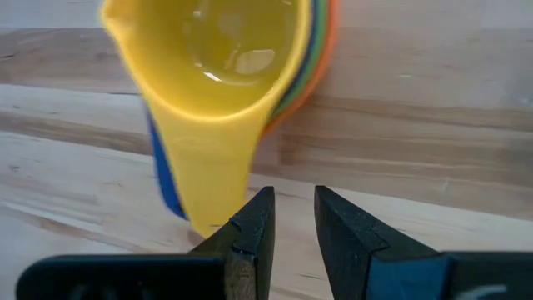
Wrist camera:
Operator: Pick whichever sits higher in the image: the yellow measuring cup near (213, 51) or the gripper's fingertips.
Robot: the yellow measuring cup near (213, 51)
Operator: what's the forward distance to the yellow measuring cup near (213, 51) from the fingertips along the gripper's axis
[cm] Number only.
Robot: 5.1
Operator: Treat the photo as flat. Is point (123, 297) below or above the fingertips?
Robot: below
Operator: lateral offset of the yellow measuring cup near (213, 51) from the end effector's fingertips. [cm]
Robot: 4.0 left
